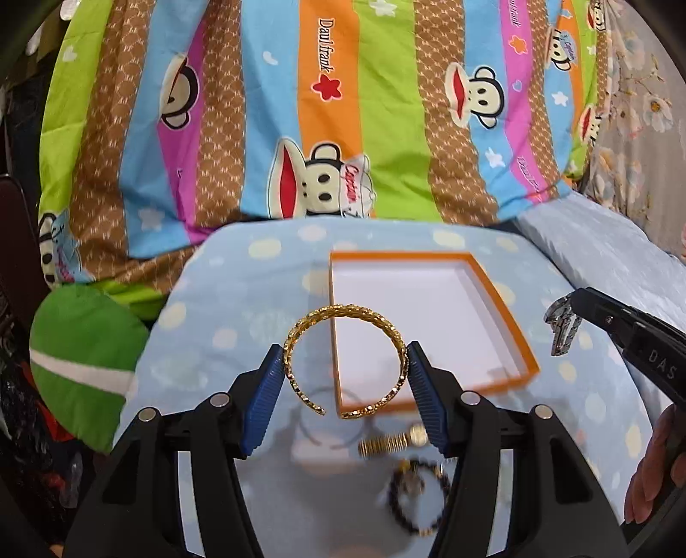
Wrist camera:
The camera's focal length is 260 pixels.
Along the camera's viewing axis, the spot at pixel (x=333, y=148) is 18.9 inches out.
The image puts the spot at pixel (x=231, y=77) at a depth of 15.8 inches.
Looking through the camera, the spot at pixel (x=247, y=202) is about 18.6 inches away.
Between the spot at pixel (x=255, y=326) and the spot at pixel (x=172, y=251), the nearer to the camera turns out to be the spot at pixel (x=255, y=326).
